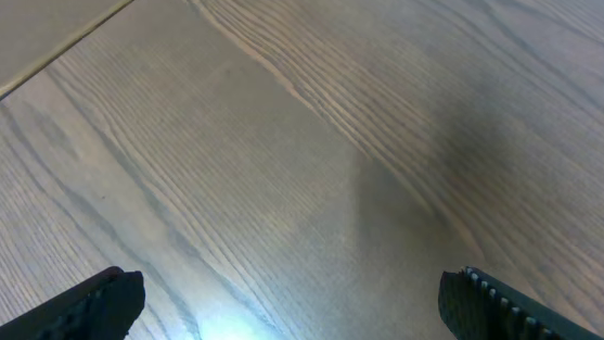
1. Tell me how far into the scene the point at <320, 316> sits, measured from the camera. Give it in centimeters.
32.5 cm.
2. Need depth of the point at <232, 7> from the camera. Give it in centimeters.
44.1 cm.
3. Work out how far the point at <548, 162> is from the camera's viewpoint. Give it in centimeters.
36.1 cm.
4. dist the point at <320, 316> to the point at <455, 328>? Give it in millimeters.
241 mm.
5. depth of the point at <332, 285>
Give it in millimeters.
333 mm.
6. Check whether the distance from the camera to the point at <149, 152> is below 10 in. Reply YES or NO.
NO.
